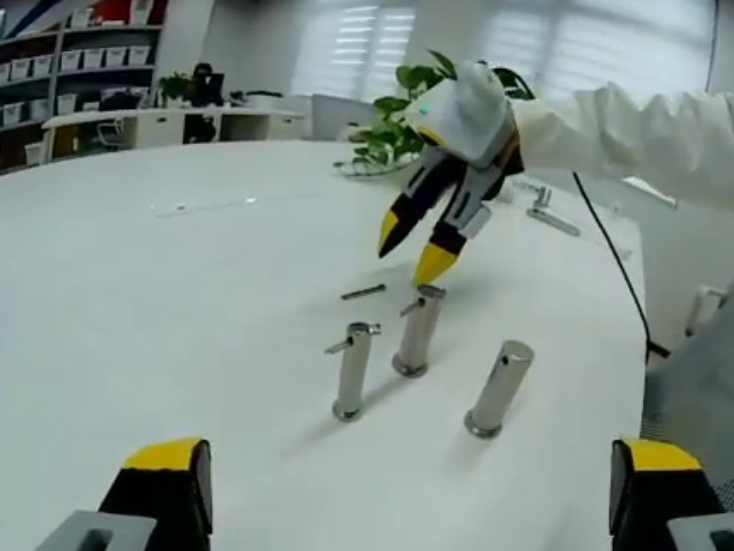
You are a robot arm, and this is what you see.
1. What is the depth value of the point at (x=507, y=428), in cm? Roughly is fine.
Maybe 21 cm.
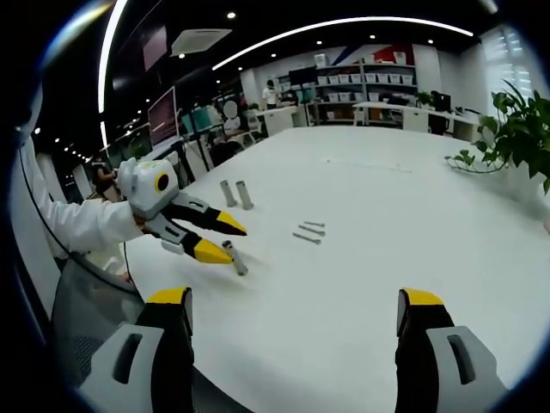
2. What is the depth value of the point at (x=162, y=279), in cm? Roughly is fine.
Maybe 27 cm.
